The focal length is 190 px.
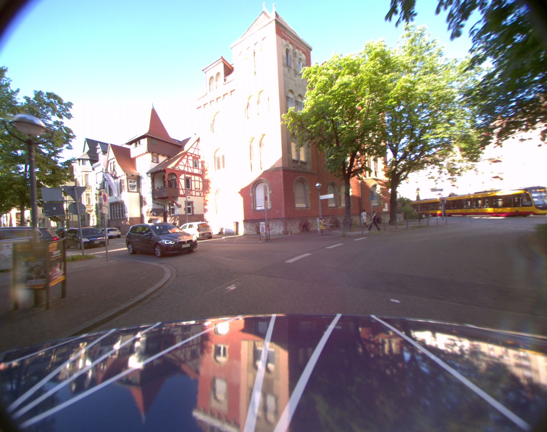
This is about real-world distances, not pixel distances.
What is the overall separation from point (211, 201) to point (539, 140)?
2193 centimetres

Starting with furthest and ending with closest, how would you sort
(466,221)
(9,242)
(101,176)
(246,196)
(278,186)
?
(101,176) > (466,221) > (246,196) > (278,186) > (9,242)

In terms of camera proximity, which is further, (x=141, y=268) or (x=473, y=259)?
(x=141, y=268)

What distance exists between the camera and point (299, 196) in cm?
1649

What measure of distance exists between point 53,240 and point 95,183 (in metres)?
32.1

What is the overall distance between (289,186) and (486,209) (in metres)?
29.2

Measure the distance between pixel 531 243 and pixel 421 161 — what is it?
16.3 m

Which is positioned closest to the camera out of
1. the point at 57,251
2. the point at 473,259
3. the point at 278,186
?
the point at 57,251

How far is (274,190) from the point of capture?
15.4 metres

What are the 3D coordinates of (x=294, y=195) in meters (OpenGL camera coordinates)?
(1.61, 1.86, -15.72)

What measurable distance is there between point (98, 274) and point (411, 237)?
50.5 feet

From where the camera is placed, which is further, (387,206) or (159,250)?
(387,206)

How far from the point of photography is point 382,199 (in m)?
22.3

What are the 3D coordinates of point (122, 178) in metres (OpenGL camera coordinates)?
(-22.53, 5.88, -28.55)

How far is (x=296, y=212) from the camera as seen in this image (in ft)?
52.0

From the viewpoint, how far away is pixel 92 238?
14.3 m

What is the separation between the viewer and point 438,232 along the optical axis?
13.6 meters

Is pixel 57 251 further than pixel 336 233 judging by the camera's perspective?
No

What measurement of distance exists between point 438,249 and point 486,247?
203cm

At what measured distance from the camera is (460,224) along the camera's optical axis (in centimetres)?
1945

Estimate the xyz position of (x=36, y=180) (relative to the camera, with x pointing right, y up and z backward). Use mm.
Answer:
(-18551, 2909, -14989)

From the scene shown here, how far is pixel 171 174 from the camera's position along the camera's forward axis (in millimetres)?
28335

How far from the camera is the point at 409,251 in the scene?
7.73 metres
